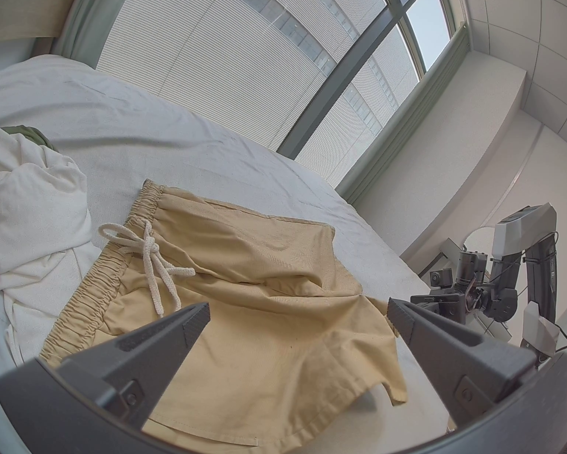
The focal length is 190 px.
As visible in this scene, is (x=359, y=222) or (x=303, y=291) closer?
(x=303, y=291)

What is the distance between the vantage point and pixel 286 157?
4.293ft

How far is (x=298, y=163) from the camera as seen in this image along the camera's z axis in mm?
1369

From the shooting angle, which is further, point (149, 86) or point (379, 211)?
point (379, 211)

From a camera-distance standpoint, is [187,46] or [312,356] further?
[187,46]

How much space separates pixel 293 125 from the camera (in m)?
1.36

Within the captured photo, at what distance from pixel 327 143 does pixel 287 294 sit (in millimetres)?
1518

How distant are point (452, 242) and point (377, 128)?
1.47 meters

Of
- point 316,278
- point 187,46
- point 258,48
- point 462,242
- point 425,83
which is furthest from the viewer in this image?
point 462,242

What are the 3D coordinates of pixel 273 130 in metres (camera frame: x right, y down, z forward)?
(-0.082, -0.723, 1.321)

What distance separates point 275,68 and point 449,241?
2.32m

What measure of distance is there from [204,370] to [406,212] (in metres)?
2.06

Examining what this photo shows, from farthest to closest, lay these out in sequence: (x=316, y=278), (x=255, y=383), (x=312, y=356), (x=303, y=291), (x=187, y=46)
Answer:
(x=187, y=46), (x=316, y=278), (x=303, y=291), (x=312, y=356), (x=255, y=383)

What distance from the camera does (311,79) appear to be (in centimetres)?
114.2

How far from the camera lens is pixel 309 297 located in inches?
10.88

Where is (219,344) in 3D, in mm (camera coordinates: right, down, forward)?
(-70, 128, 186)

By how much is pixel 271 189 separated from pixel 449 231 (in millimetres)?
2507

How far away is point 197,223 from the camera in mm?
226

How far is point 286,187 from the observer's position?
738 millimetres

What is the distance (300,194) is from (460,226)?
2383mm

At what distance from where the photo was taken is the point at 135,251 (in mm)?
163

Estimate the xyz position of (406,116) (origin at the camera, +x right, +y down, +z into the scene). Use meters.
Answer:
(1.211, -1.067, 1.467)

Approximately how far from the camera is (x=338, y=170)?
1786 millimetres
